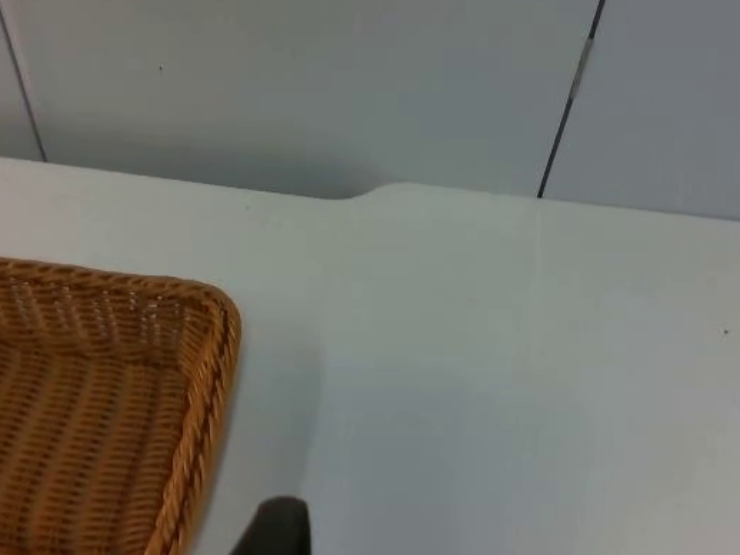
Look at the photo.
Checking: how far is the basket at [187, 413] from the spot at [105, 434]? I need it in inches. Answer: Approximately 2.3 inches.
How far off is the spot at [697, 250] from whoever took this picture? I need it in inches. Answer: It's 26.2 inches away.
How much distance lies between the spot at [79, 341] and the spot at [637, 47], point to point? I need it in inches. Answer: It comes to 15.9 inches.
